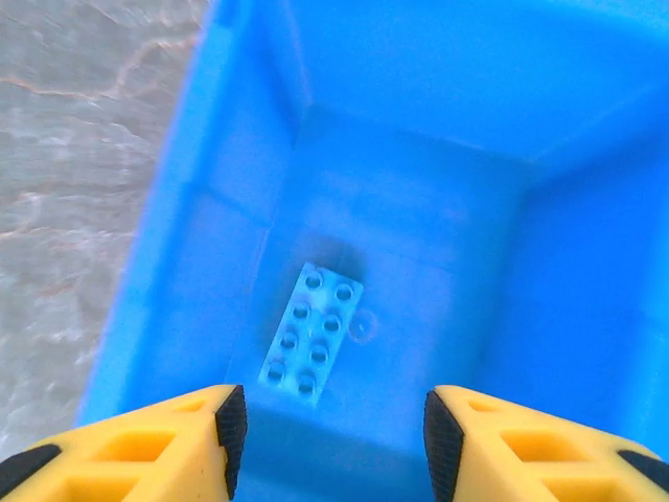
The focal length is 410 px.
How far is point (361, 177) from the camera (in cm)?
22.2
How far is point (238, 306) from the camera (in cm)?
20.4
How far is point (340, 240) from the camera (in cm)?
22.1
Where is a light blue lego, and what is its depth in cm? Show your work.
Pixel: (321, 307)
Edges: (286, 393), (335, 273)
Span in pixels = sqrt((335 - 286)^2 + (393 - 273)^2) = 130 px
Actual span ≈ 6.3 cm
Distance = focal length * actual span / span in pixels = 410 * 6.3 / 130 = 19.9 cm
